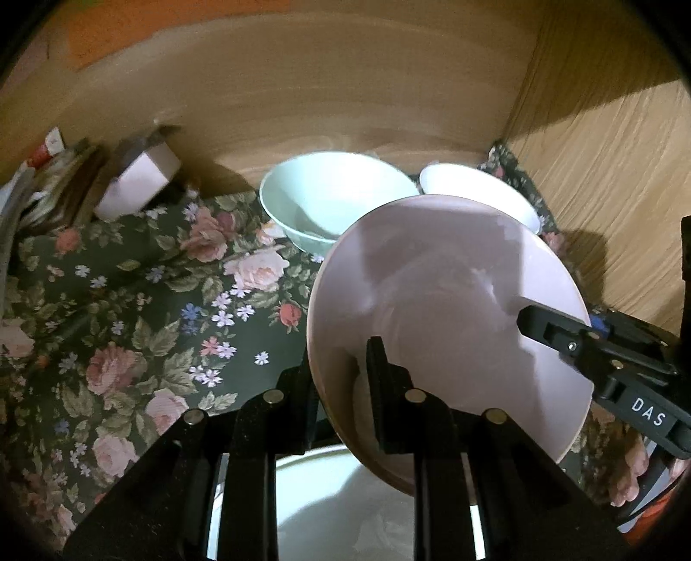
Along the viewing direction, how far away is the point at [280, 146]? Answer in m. 0.245 m.
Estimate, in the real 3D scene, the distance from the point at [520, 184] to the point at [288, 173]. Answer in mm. 304 mm.
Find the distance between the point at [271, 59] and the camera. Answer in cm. 16.7 cm.
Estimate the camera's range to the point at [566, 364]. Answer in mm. 108 mm.
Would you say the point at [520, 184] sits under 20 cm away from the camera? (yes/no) No.
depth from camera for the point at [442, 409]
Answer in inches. 2.7 in.
